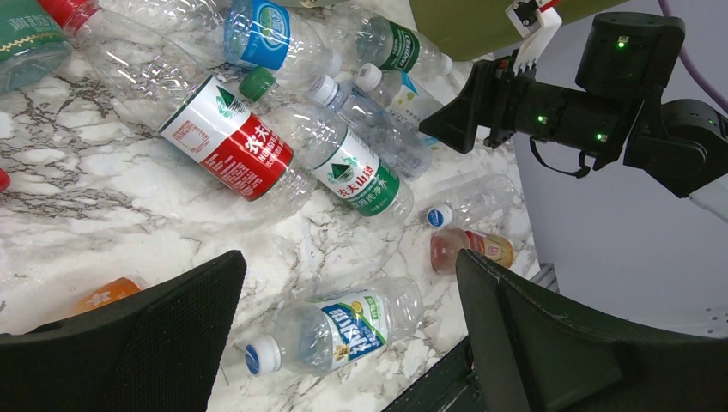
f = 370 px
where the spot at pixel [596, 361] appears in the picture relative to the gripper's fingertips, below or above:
below
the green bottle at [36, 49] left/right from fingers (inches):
7.3 to the left
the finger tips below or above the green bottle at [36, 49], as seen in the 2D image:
below
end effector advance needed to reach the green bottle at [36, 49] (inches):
5.1
